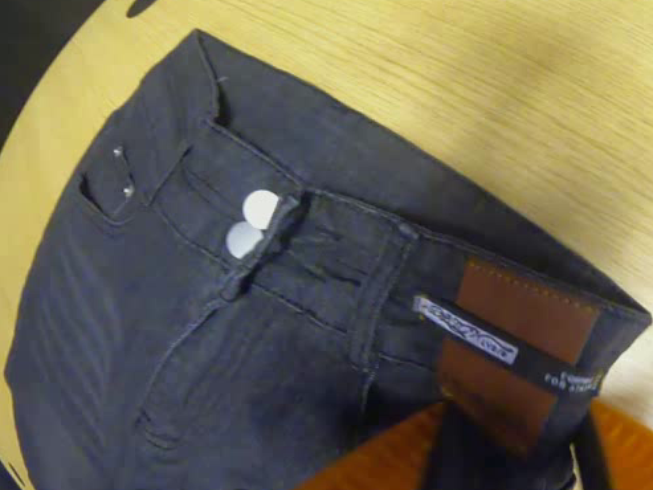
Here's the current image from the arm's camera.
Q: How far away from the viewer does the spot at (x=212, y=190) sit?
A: 21.0 cm
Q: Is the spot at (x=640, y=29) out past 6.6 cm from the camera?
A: yes
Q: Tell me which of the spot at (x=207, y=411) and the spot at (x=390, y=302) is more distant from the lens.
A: the spot at (x=207, y=411)
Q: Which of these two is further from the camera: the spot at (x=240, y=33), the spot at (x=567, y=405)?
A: the spot at (x=240, y=33)
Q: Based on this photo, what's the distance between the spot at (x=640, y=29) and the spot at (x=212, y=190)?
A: 23.1 cm
